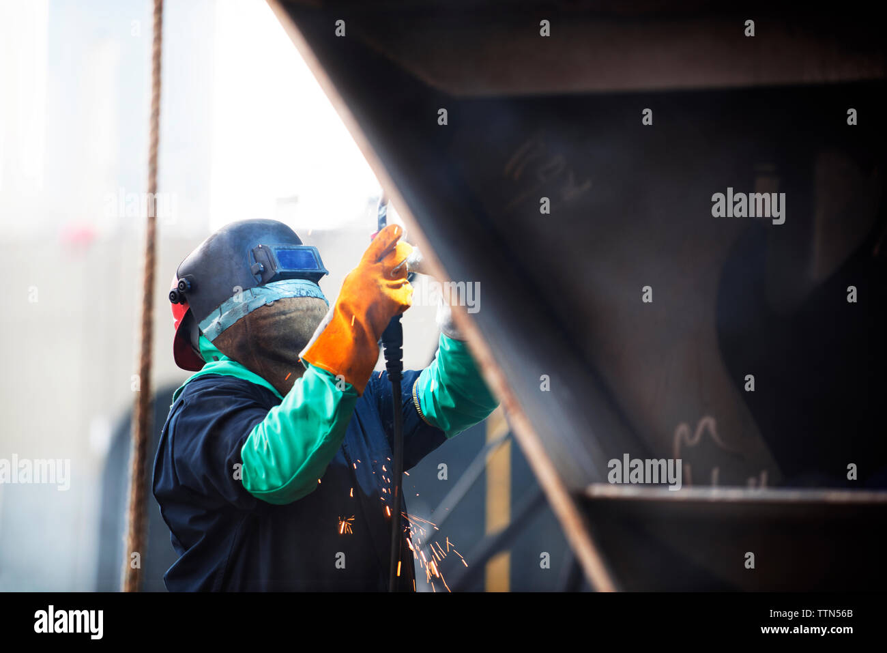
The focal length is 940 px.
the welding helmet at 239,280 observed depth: 1.64 metres
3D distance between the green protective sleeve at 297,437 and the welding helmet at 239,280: 0.36 metres
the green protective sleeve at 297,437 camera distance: 1.42 metres
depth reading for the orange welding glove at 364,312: 1.47 metres
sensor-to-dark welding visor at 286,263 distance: 1.65 metres
